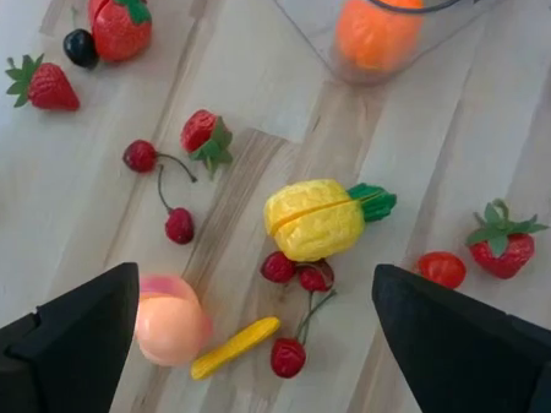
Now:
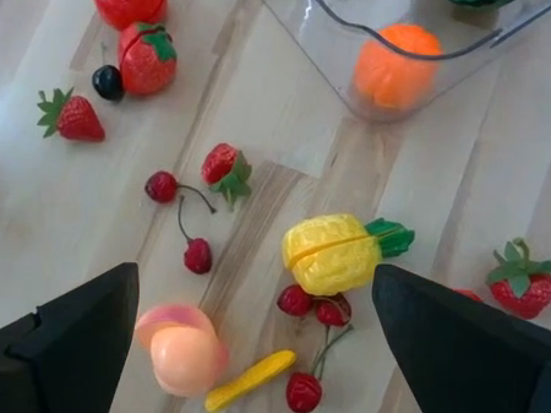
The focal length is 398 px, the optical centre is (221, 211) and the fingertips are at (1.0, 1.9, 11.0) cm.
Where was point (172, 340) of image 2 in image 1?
[156, 311]
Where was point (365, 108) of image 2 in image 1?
[347, 70]
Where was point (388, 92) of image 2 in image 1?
[371, 52]
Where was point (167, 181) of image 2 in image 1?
[145, 151]
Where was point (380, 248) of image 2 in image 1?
[362, 212]
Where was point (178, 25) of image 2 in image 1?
out of view
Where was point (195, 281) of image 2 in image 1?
[177, 251]
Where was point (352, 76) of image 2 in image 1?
[334, 36]
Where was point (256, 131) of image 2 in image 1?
[235, 97]
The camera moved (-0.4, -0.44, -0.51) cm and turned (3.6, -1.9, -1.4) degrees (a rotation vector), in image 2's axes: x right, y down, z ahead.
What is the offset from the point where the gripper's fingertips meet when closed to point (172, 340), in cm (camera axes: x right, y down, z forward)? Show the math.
Match in image 1: (156, 311)
Lens distortion: small
Corrected for the turn = (156, 311) rotated by (-3.6, 1.9, 1.4) degrees = (166, 336)
Parallax in x = 166 − 172 = -6 px, too small to triangulate
Depth ≈ 23.2 cm
Right of the camera = (x − centre x) × depth / focal length = (172 − 221) × 23.2 / 398 = -2.9 cm
Down from the camera = (y − centre y) × depth / focal length = (340 − 211) × 23.2 / 398 = 7.5 cm
From the fingertips = (right, down, depth) − fingertips = (-2.9, 7.5, 23.2) − (1.0, 1.9, 11.0) = (-3.9, 5.6, 12.2) cm
If I closed now, would that point be between the fingertips? no
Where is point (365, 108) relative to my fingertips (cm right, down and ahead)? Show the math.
Match in image 1: (347, 70)
Lens distortion: small
Corrected for the turn = (347, 70) rotated by (-3.6, 1.9, 1.4) degrees = (362, 99)
Parallax in y = 99 − 108 = -9 px, too small to triangulate
Depth ≈ 27.9 cm
Right of the camera = (x − centre x) × depth / focal length = (365 − 221) × 27.9 / 398 = 10.1 cm
Down from the camera = (y − centre y) × depth / focal length = (108 − 211) × 27.9 / 398 = -7.2 cm
From the fingertips = (right, down, depth) − fingertips = (10.1, -7.2, 27.9) − (1.0, 1.9, 11.0) = (9.1, -9.1, 16.9) cm
If I closed now, would that point be between the fingertips? no
